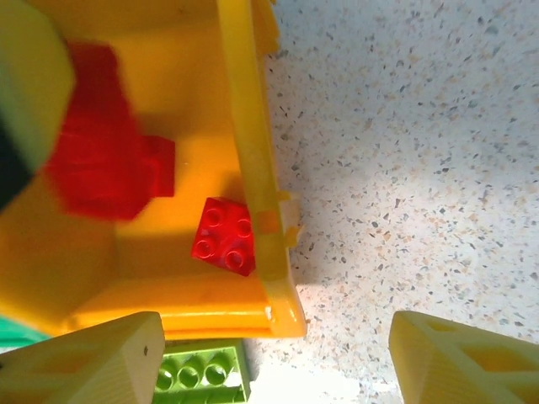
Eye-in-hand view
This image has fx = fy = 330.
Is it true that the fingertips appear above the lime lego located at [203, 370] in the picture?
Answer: yes
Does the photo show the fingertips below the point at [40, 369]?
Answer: no
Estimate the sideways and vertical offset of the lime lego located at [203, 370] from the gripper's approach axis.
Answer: 4 cm to the left, 9 cm down
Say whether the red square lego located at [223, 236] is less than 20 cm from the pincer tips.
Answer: yes
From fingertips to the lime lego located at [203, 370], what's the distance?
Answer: 11 cm
